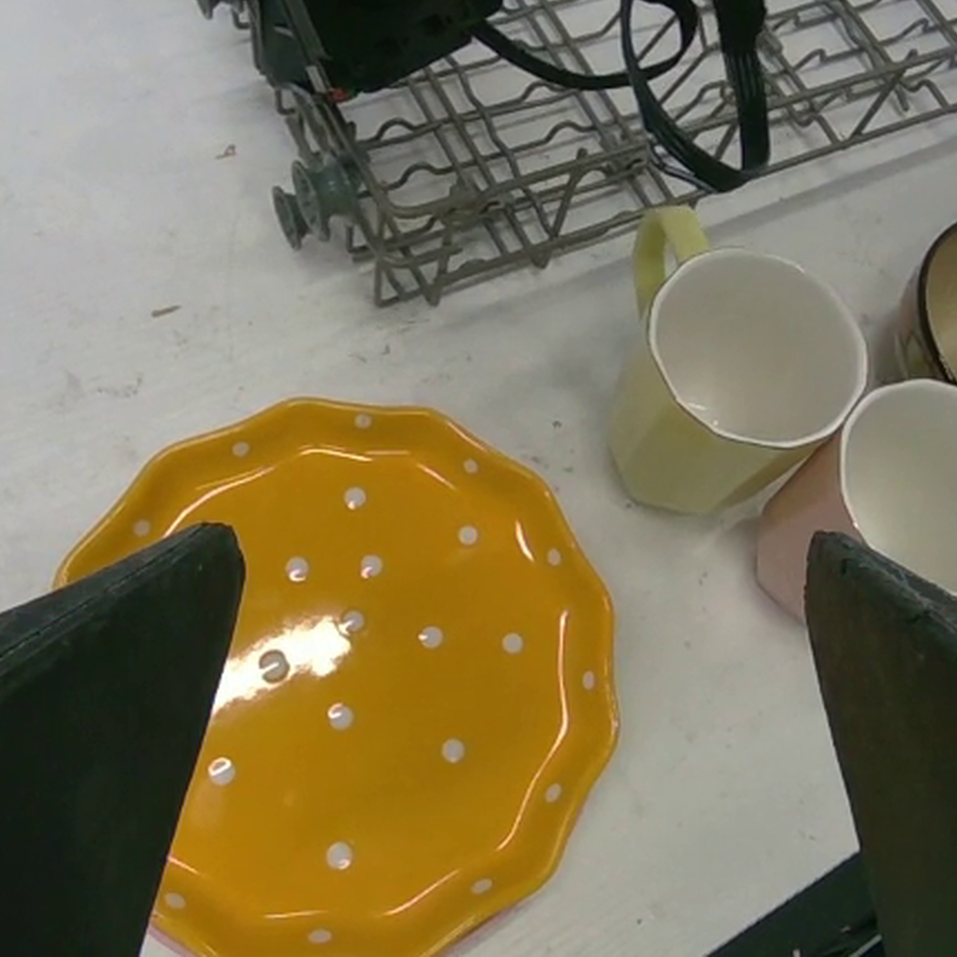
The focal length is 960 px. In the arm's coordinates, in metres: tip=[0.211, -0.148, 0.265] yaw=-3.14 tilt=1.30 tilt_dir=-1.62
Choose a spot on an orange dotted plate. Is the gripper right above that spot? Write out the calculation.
Orange dotted plate: pixel (410, 734)
Where the gripper would land: (422, 718)
Gap right in the picture ≈ -0.004 m
Gap up in the picture ≈ -0.005 m
Picture right, in the arm's axes = (cos(yaw), sin(yaw)) = (cos(-3.14), sin(-3.14)) = (-1.000, -0.002)
Picture up, in the arm's axes = (-sin(yaw), cos(yaw)) = (0.002, -1.000)
Move = gap right × picture right + gap up × picture up = -0.004 × (-1.000, -0.002) + (-0.005) × (0.002, -1.000) = (0.004, 0.005) m
Target = tip + move = (0.211, -0.148) + (0.004, 0.005) = (0.215, -0.143) m
Length of the move = √(0.004² + 0.005²) = 0.006 m
Lined up (within 0.02 m)? 0.006 < 0.02, so yes
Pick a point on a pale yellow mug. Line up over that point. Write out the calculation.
Pale yellow mug: pixel (743, 375)
Where the gripper would land: (422, 718)
Gap right in the picture ≈ 0.114 m
Gap up in the picture ≈ 0.130 m
Picture right, in the arm's axes = (cos(yaw), sin(yaw)) = (cos(-3.14), sin(-3.14)) = (-1.000, -0.002)
Picture up, in the arm's axes = (-sin(yaw), cos(yaw)) = (0.002, -1.000)
Move = gap right × picture right + gap up × picture up = 0.114 × (-1.000, -0.002) + 0.130 × (0.002, -1.000) = (-0.114, -0.130) m
Target = tip + move = (0.211, -0.148) + (-0.114, -0.130) = (0.097, -0.278) m
Length of the move = √((-0.114)² + (-0.130)²) = 0.173 m
Lined up to begin with (within 0.02 m)? 0.173 ≥ 0.02, so no
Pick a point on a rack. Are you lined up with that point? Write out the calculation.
Rack: pixel (470, 171)
Where the gripper would land: (422, 718)
Gap right in the picture ≈ 0.009 m
Gap up in the picture ≈ 0.277 m
Picture right, in the arm's axes = (cos(yaw), sin(yaw)) = (cos(-3.14), sin(-3.14)) = (-1.000, -0.002)
Picture up, in the arm's axes = (-sin(yaw), cos(yaw)) = (0.002, -1.000)
Move = gap right × picture right + gap up × picture up = 0.009 × (-1.000, -0.002) + 0.277 × (0.002, -1.000) = (-0.008, -0.277) m
Target = tip + move = (0.211, -0.148) + (-0.008, -0.277) = (0.203, -0.425) m
Length of the move = √((-0.008)² + (-0.277)²) = 0.277 m
Lined up (within 0.02 m)? 0.277 ≥ 0.02, so no
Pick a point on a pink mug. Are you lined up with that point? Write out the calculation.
Pink mug: pixel (927, 481)
Where the gripper would land: (422, 718)
Gap right in the picture ≈ 0.185 m
Gap up in the picture ≈ 0.091 m
Picture right, in the arm's axes = (cos(yaw), sin(yaw)) = (cos(-3.14), sin(-3.14)) = (-1.000, -0.002)
Picture up, in the arm's axes = (-sin(yaw), cos(yaw)) = (0.002, -1.000)
Move = gap right × picture right + gap up × picture up = 0.185 × (-1.000, -0.002) + 0.091 × (0.002, -1.000) = (-0.185, -0.091) m
Target = tip + move = (0.211, -0.148) + (-0.185, -0.091) = (0.026, -0.239) m
Length of the move = √((-0.185)² + (-0.091)²) = 0.206 m
Lined up (within 0.02 m)? 0.206 ≥ 0.02, so no
